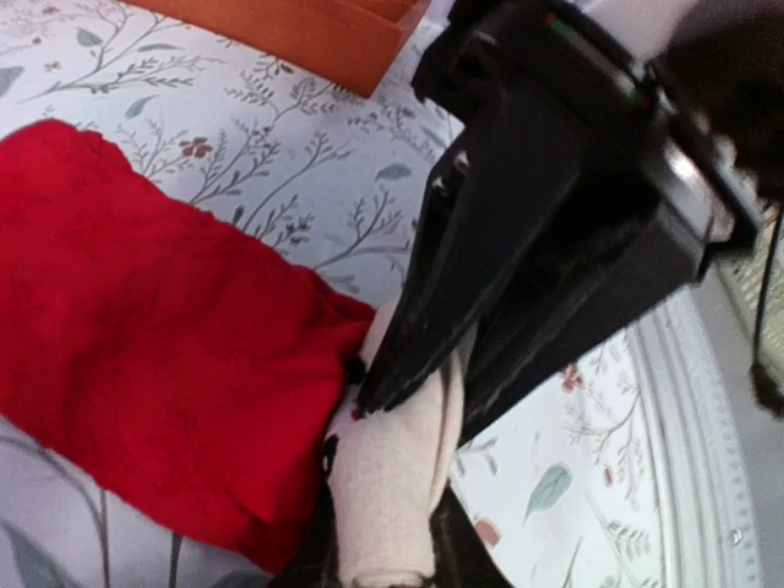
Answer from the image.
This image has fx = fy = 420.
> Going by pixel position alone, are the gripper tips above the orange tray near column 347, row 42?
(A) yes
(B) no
B
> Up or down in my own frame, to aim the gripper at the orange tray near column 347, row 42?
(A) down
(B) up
B
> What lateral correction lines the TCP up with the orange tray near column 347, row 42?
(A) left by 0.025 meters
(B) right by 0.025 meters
A
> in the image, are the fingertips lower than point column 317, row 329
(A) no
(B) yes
B
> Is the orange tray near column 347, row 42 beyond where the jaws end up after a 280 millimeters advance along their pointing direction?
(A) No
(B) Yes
A
